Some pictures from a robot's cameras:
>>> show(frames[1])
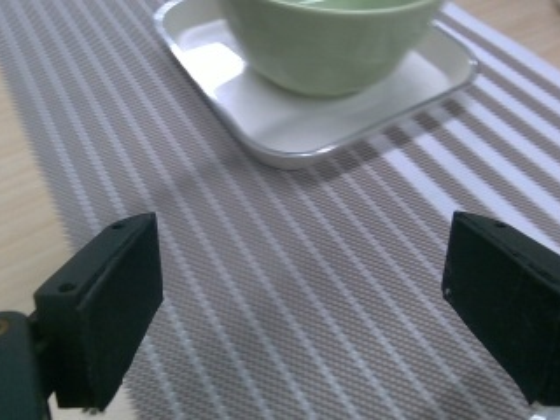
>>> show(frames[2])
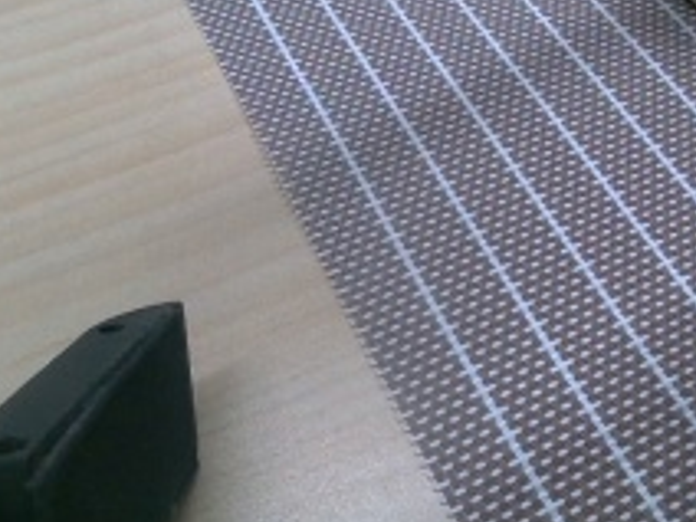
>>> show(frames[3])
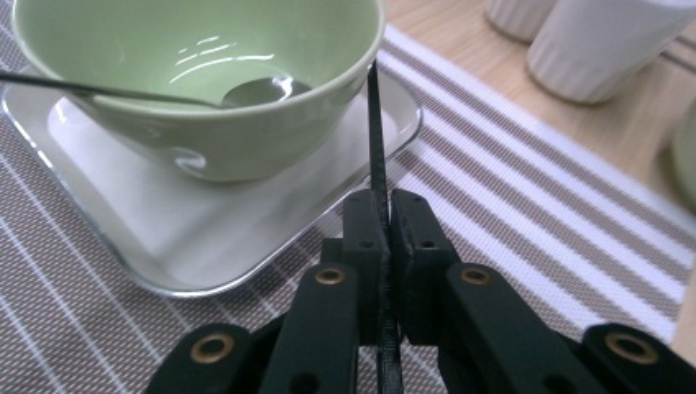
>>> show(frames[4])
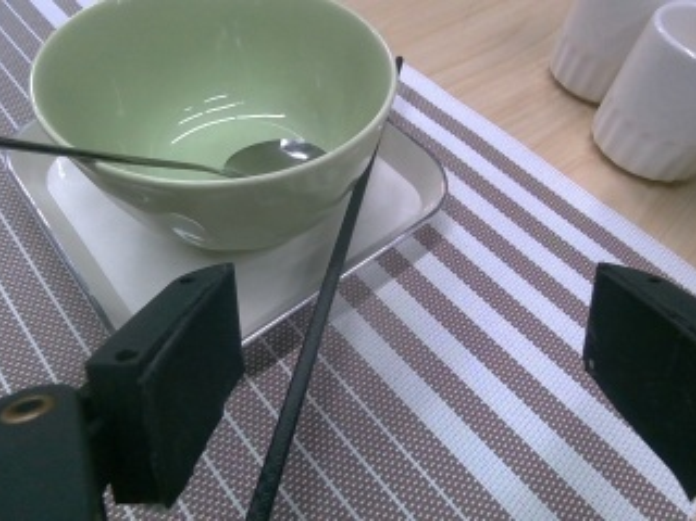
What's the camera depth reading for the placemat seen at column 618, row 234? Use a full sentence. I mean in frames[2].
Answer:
The camera depth at the placemat seen at column 618, row 234 is 4.6 in.
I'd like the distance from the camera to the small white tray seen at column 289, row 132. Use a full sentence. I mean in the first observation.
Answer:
The camera depth at the small white tray seen at column 289, row 132 is 8.0 in.
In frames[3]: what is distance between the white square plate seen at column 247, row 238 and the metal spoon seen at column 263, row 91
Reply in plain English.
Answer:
Straight-line distance, the white square plate seen at column 247, row 238 to the metal spoon seen at column 263, row 91: 2.8 in.
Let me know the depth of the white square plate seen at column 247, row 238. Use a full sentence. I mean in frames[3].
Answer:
Seen from the camera, the white square plate seen at column 247, row 238 lies at a depth of 5.9 in.
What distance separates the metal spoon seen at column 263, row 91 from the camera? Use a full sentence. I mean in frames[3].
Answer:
The camera's distance to the metal spoon seen at column 263, row 91 comes out to 6.7 in.
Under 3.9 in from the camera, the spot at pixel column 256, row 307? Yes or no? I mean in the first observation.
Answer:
No
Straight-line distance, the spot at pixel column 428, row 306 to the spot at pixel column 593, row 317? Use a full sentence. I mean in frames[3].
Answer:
The spot at pixel column 593, row 317 lies at a distance from the spot at pixel column 428, row 306 of about 4.7 in.
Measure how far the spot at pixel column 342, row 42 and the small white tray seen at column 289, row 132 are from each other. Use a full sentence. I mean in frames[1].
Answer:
The spot at pixel column 342, row 42 and the small white tray seen at column 289, row 132 are 2.2 in apart.
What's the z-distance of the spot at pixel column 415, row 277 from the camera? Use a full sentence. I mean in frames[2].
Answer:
The camera is separated from the spot at pixel column 415, row 277 by 4.5 in.
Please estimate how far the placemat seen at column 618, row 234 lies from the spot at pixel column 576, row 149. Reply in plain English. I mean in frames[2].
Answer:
Straight-line distance, the placemat seen at column 618, row 234 to the spot at pixel column 576, row 149: 0.8 in.
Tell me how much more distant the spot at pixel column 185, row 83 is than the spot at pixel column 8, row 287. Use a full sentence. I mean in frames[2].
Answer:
Behind the spot at pixel column 8, row 287, at a greater camera distance, sits the spot at pixel column 185, row 83, by 0.9 in.
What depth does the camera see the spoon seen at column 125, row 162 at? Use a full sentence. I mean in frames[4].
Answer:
Seen from the camera, the spoon seen at column 125, row 162 lies at a depth of 5.6 in.
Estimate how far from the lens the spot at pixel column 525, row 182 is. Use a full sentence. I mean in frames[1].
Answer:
The spot at pixel column 525, row 182 lies at roughly 7.7 in from the camera.
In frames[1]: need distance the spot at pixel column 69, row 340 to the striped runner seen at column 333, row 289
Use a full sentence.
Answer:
Measured point to point, the spot at pixel column 69, row 340 and the striped runner seen at column 333, row 289 are 4.4 in apart.
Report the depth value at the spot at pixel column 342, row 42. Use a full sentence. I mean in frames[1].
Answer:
Along the camera's viewing axis, the spot at pixel column 342, row 42 is 6.3 in out.
